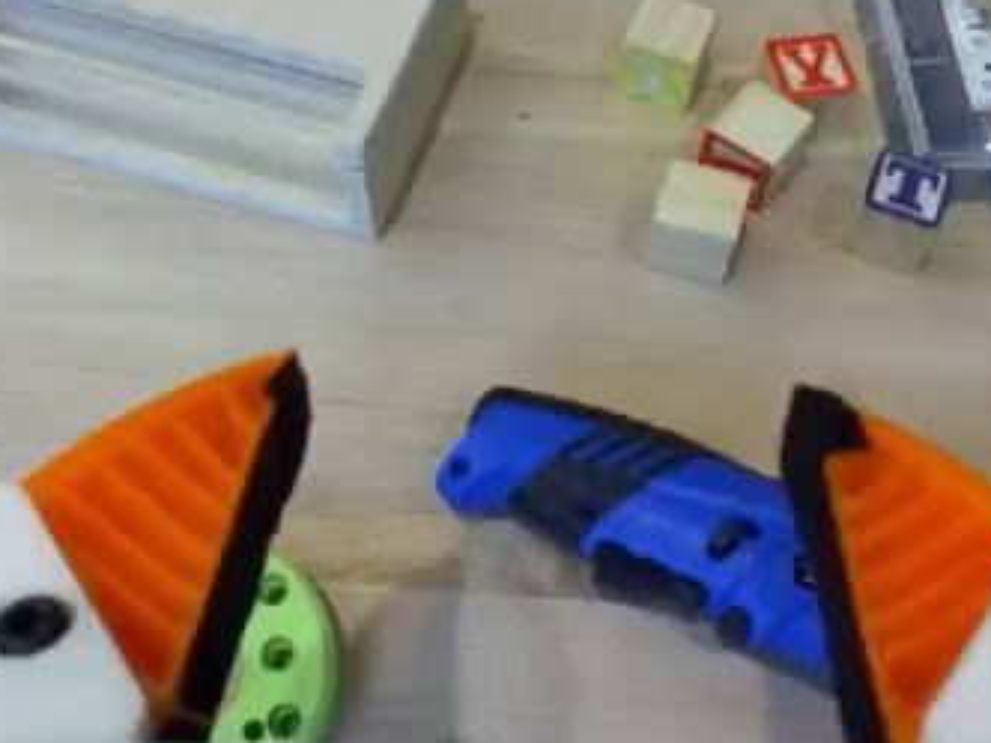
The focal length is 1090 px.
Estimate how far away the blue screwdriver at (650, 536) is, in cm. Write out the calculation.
Actual span ≈ 5.2 cm
Endpoints: (623, 599), (692, 443)
Span in pixels = √((692 - 623)² + (599 - 443)²) = 171 px
Depth = focal length × actual span / span in pixels = 1090 × 5.2 / 171 = 33.1 cm
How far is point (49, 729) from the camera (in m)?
0.110
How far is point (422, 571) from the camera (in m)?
0.349
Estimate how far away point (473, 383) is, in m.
0.380
